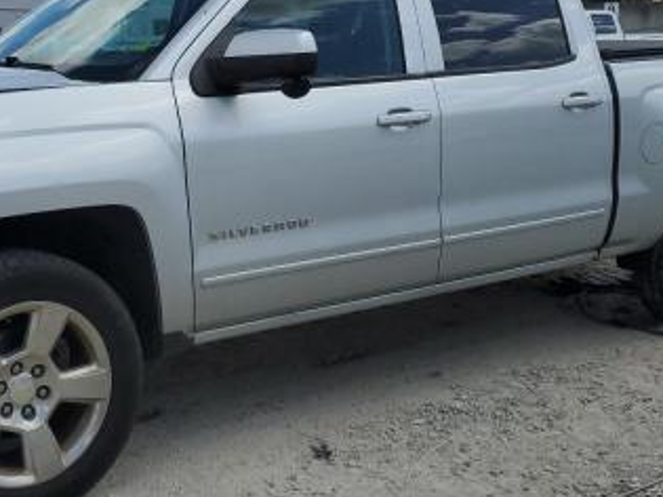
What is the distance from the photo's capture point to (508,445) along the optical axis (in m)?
4.31

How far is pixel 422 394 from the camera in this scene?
15.9ft

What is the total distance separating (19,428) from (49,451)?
0.13 m

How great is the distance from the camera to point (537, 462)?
4.16 m

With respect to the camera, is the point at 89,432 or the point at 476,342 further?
the point at 476,342

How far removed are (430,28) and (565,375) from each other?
1694 mm

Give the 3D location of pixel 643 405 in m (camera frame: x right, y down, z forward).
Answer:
(1.26, 0.63, 4.78)

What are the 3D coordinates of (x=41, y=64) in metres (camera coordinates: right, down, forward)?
(-1.11, -0.70, 4.18)

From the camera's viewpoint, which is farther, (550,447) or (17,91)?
(550,447)

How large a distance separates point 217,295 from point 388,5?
142 centimetres

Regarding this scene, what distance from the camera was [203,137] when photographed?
3768 mm

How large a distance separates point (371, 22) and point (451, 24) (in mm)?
419

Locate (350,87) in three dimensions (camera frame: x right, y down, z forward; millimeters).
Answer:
(71, -610, 4237)

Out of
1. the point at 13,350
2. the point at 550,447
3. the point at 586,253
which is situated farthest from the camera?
the point at 586,253

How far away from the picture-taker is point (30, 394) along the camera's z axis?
3460mm

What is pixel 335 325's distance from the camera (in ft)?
19.2

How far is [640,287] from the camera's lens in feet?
19.0

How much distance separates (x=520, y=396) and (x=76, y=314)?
6.98 ft

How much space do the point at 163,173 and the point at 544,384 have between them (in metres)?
2.17

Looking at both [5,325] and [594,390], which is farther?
[594,390]

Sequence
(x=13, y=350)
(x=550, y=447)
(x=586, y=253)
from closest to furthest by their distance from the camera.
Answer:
(x=13, y=350), (x=550, y=447), (x=586, y=253)

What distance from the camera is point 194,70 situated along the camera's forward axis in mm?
3809

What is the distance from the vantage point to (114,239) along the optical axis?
149 inches
